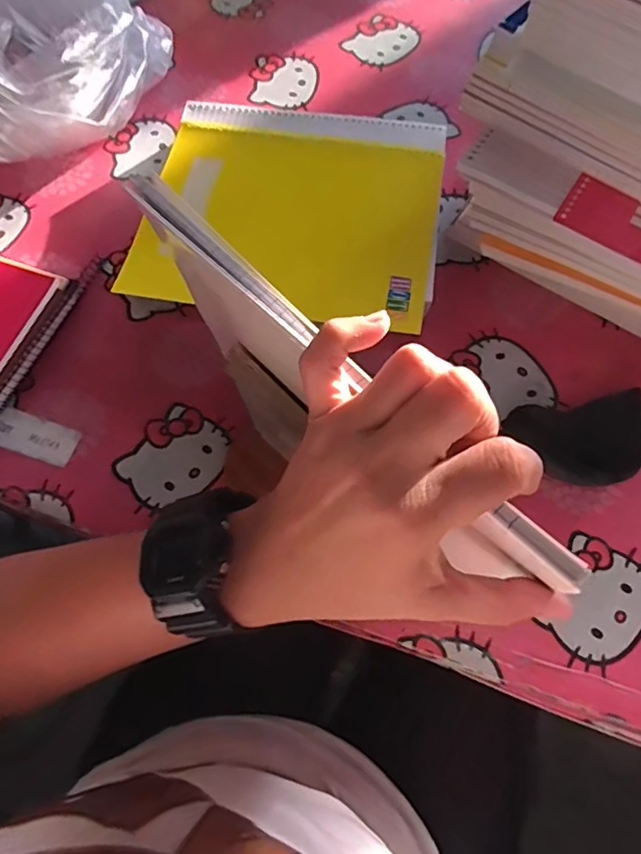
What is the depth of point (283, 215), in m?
0.447
